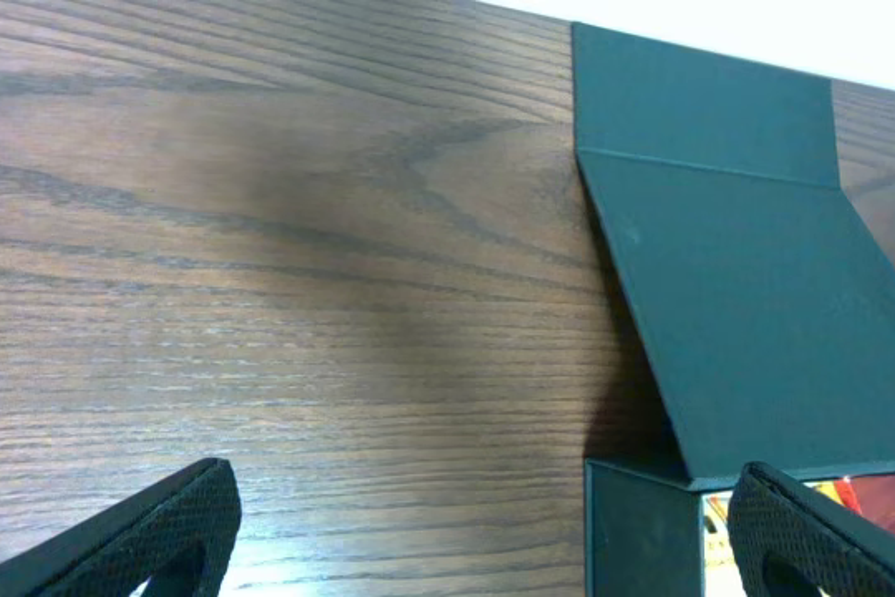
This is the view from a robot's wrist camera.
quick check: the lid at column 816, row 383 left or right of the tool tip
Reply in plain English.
Measured against the claw, the lid at column 816, row 383 lies right.
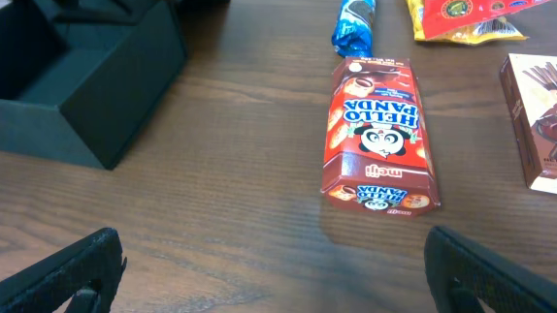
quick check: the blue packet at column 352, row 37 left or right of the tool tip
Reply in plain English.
Measured against the claw, the blue packet at column 352, row 37 lies right.
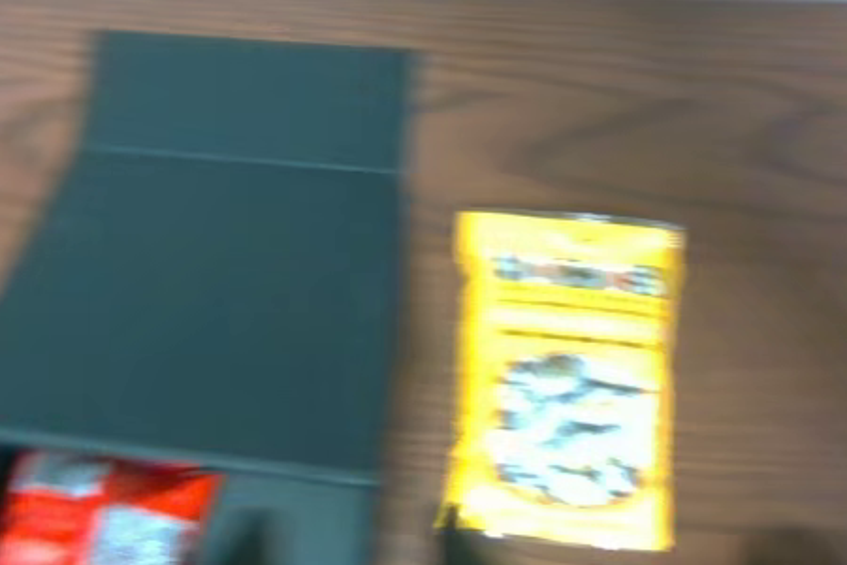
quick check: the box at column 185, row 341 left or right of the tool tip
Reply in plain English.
Measured against the claw, the box at column 185, row 341 lies left.
